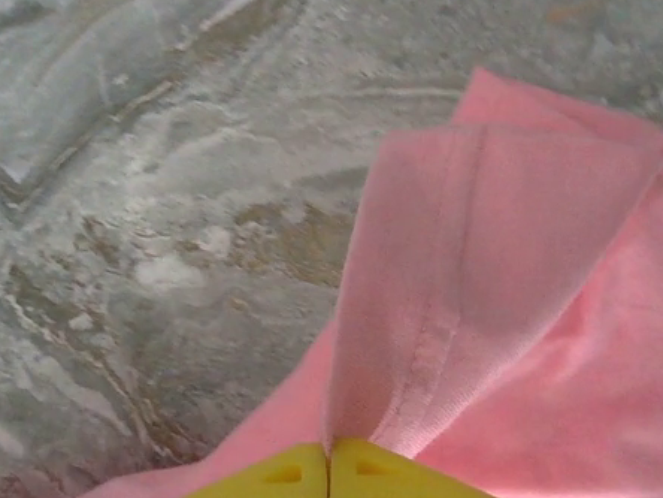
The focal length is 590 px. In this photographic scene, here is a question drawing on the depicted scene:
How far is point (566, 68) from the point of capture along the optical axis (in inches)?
6.41

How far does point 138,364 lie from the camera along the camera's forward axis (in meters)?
0.26

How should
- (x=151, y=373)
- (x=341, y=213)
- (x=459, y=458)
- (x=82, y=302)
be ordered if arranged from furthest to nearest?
(x=82, y=302), (x=151, y=373), (x=341, y=213), (x=459, y=458)

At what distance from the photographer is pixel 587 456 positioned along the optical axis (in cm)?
15.6

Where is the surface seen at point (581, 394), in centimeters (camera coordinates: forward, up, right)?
(15.6, -3.9, 6.7)

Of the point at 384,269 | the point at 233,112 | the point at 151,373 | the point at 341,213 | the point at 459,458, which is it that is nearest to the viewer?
the point at 384,269

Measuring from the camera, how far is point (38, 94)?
0.932 ft

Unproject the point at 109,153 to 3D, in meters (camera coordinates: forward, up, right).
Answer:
(0.259, 0.043, -0.100)

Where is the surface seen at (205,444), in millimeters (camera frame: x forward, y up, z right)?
(238, -80, -52)

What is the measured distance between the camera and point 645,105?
0.504ft

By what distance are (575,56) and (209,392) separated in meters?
0.18

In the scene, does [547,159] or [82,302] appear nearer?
[547,159]

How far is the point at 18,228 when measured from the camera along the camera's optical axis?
0.30 m

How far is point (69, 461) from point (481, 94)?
0.837ft

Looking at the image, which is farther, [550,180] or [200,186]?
[200,186]

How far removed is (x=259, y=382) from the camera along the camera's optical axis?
0.730ft

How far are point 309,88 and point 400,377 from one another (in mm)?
116

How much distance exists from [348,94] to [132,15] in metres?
0.12

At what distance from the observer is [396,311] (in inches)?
5.37

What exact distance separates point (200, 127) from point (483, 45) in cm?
11.4

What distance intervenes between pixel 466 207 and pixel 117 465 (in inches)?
8.22

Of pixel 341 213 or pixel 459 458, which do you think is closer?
pixel 459 458

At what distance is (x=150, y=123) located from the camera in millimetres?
246
